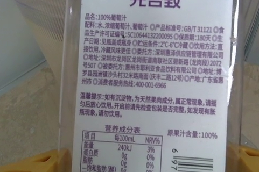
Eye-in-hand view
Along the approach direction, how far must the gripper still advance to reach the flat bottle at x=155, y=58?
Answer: 0.3 inches
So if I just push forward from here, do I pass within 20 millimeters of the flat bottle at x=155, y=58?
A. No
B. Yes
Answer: A. No
